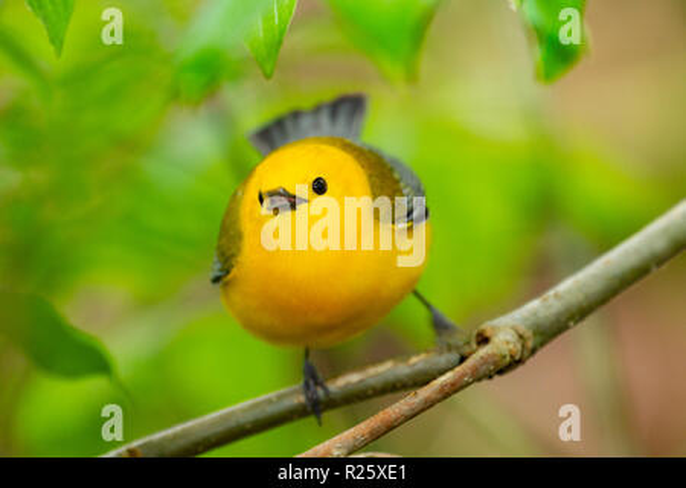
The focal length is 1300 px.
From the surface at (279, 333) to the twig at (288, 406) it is 1.9 centimeters.
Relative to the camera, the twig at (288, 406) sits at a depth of 32.8 centimeters.
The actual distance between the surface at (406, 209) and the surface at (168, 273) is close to 10.0 centimeters.
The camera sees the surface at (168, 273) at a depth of 40.3 centimeters.
